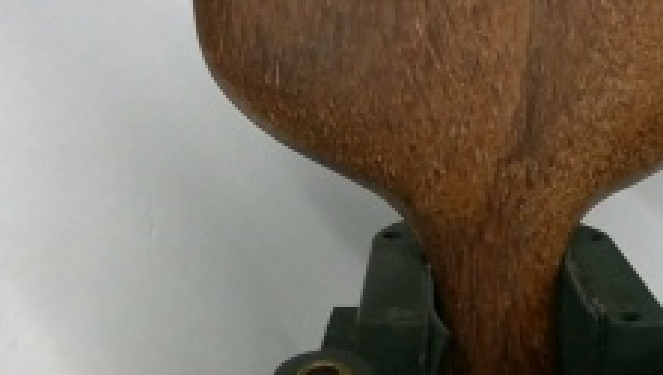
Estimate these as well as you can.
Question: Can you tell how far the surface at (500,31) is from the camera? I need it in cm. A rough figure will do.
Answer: I'd say 8cm.

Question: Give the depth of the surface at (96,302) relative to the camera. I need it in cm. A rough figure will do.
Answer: It's roughly 16cm from the lens.

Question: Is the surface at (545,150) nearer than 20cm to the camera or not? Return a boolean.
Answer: true

